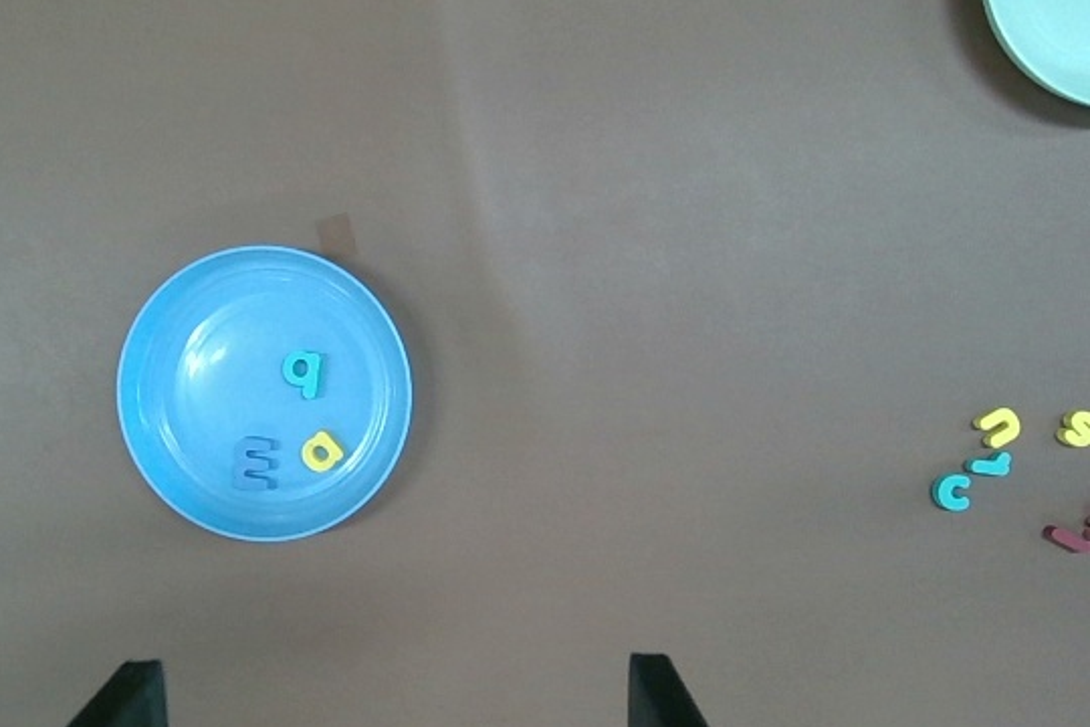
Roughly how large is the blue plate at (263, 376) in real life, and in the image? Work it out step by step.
True size ≈ 19.8 cm
Edges: (264, 247), (264, 540)
Size in pixels = 540 - 247 = 293 px
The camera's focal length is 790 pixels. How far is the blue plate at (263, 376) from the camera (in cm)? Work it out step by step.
Distance = focal length × true size / size in pixels = 790 × 19.8 / 293 = 53.4 cm
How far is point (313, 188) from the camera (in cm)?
54.0
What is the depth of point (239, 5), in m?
0.54
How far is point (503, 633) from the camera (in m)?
0.55
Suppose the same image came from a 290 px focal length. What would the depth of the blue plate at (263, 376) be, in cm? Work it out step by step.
Distance = focal length × true size / size in pixels = 290 × 19.8 / 293 = 19.6 cm
